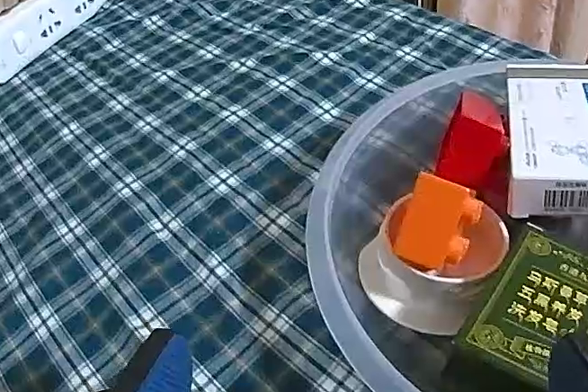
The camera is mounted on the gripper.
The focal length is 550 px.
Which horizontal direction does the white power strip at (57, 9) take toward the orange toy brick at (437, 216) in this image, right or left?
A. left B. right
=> B
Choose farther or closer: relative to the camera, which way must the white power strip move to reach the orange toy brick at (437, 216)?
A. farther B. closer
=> B
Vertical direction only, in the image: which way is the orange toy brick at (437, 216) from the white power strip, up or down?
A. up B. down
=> B
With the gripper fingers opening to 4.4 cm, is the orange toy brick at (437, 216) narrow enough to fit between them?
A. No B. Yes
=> B
